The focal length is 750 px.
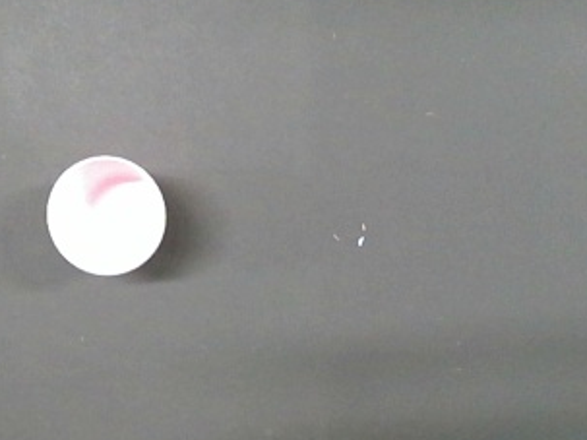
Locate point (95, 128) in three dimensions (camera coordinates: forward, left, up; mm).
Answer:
(553, 145, 66)

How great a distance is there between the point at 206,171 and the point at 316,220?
9.0 centimetres

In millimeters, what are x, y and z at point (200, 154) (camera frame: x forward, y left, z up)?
(560, 69, 47)

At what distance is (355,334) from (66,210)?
0.24 meters

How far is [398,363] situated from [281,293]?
0.351ft

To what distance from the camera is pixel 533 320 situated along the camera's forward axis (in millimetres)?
592

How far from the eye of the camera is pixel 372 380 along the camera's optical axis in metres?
0.59

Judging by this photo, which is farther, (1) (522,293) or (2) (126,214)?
(1) (522,293)

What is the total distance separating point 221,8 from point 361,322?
0.825ft

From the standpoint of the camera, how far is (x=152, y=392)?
0.57 meters

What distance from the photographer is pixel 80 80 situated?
54.9cm

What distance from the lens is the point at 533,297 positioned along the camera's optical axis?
590mm

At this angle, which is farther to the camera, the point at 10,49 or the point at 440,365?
the point at 440,365

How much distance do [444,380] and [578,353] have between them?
0.348 ft

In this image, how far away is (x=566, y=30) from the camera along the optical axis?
1.883ft

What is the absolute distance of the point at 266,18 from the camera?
556mm

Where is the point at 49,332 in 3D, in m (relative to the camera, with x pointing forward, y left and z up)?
(0.561, 0.189, -0.086)

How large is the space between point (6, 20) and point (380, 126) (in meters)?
0.28

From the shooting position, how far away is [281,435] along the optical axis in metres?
0.58

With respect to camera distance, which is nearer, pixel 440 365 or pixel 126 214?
pixel 126 214

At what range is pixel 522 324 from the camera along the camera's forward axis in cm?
59.1
